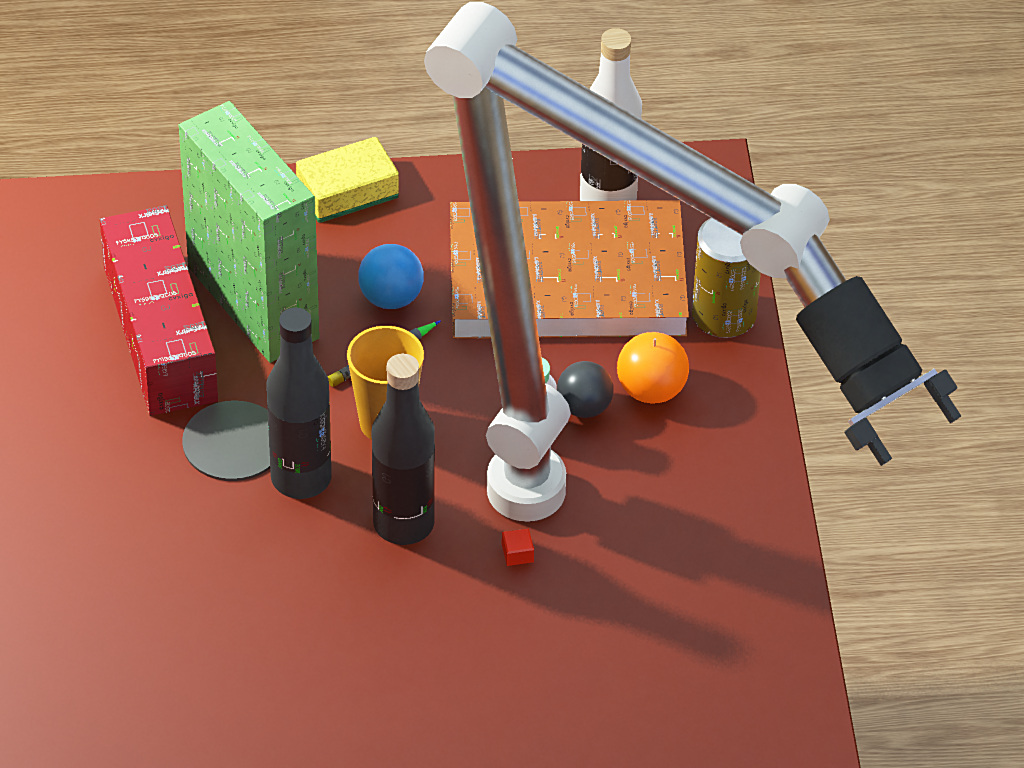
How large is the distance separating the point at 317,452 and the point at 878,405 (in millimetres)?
602

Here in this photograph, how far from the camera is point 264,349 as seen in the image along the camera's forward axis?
402.4 centimetres

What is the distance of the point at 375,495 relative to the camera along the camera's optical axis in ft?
12.624

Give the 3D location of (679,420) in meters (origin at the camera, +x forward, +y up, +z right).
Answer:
(3.989, -0.036, 0.167)

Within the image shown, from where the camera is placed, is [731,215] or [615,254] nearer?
[731,215]

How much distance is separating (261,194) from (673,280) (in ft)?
1.489

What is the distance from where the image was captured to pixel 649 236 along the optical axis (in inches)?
161.85

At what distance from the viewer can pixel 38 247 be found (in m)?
4.128

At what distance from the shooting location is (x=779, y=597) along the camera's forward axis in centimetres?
384.5

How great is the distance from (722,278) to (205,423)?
1.757 feet

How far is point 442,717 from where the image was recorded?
3.745 m

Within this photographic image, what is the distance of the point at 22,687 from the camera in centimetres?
376.0

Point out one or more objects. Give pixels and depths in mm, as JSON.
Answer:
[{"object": "sponge", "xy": [349, 178], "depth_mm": 4146}, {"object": "book", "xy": [584, 269], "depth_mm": 4079}]

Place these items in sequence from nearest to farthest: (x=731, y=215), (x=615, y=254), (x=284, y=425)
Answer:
(x=731, y=215) → (x=284, y=425) → (x=615, y=254)

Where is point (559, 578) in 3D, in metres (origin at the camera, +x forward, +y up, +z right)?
(3.856, -0.188, 0.046)

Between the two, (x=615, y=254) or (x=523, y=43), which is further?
(x=523, y=43)

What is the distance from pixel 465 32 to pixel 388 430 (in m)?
0.458

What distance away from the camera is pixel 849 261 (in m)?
5.366
